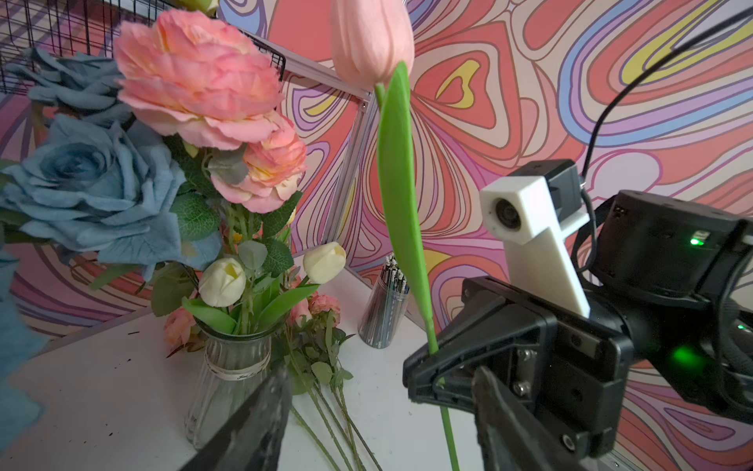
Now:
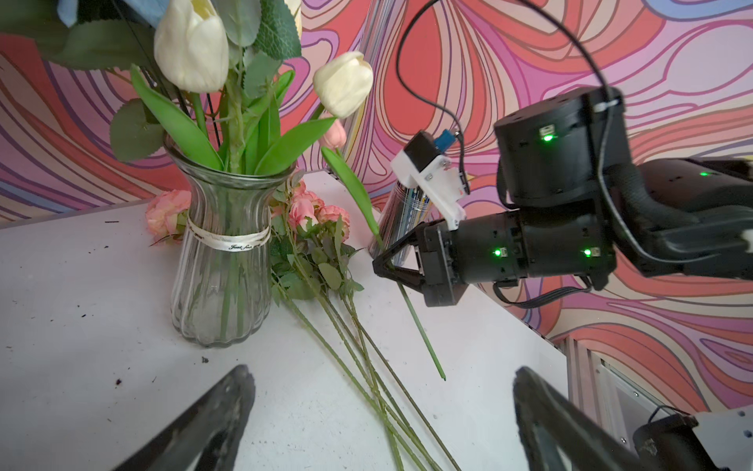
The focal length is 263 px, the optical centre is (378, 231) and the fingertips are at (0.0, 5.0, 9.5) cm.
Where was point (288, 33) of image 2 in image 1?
[285, 258]
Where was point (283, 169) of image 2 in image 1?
[281, 317]
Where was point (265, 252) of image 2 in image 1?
[266, 368]
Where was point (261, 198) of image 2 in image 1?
[264, 339]
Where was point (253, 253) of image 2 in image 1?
[256, 376]
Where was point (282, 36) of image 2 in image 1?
[281, 261]
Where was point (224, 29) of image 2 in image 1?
[244, 276]
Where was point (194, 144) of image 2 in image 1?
[216, 319]
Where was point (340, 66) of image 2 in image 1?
[322, 256]
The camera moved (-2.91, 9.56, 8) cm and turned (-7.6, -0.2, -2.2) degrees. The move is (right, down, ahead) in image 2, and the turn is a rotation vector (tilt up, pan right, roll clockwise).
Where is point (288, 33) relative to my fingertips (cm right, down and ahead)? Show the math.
Same point in image 1: (285, 258)
Lens distortion: small, but non-square pixels can throw off triangulation
Depth ~ 15.1 cm
Right of the camera ~ -5.2 cm
Down from the camera ~ -10.7 cm
Offset = (right, down, depth) - fingertips = (-5.2, -10.7, 15.1) - (0.0, 5.0, 9.5) = (-5.2, -15.7, 5.6) cm
If I closed now, would that point be between the fingertips? no
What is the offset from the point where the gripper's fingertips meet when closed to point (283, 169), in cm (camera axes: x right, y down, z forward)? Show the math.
Same point in image 1: (281, 317)
Lens distortion: small, but non-square pixels can throw off triangulation
Depth ~ 22.1 cm
Right of the camera ~ -7.9 cm
Down from the camera ~ -4.9 cm
Offset = (right, down, depth) - fingertips = (-7.9, -4.9, 22.1) - (0.0, 5.0, 9.5) = (-7.9, -9.9, 12.6) cm
If I closed now, would that point be between the fingertips? no
